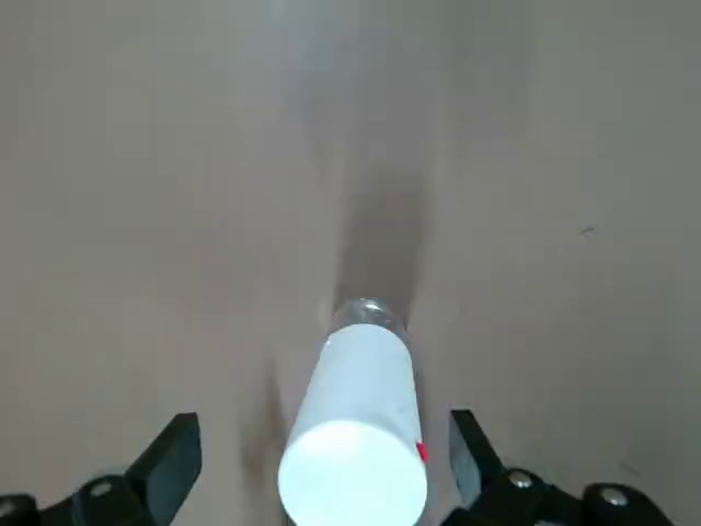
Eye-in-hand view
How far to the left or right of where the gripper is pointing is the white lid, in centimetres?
0.7cm to the right.

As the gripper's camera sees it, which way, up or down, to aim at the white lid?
Down.

